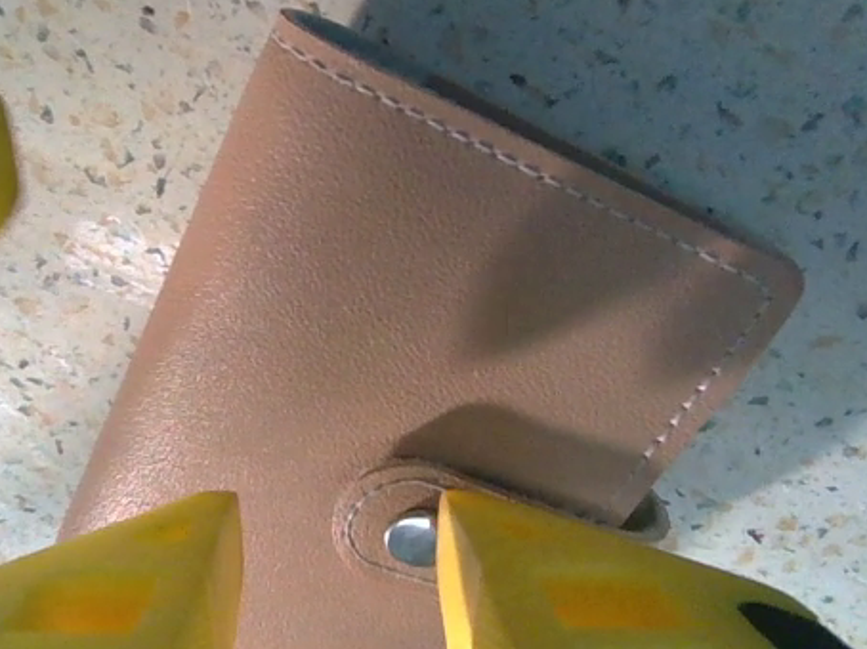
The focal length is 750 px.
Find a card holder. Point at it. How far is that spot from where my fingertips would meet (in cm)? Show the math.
Where the fingertips would meet: at (338, 529), depth ≈ 9.3 cm
Card holder: at (440, 302), depth ≈ 9.2 cm
Forward = object depth - fingertip depth = 9.2 - 9.3 = -0.1 cm
Right of the fingertips ≈ 1.3 cm
Down from the fingertips ≈ -2.8 cm
Total distance = √(forward² + right² + down²) = √((-0.1)² + 1.3² + (-2.8)²) = 3.1 cm
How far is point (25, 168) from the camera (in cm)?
12.0
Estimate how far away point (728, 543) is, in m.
0.12
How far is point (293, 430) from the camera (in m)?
0.10
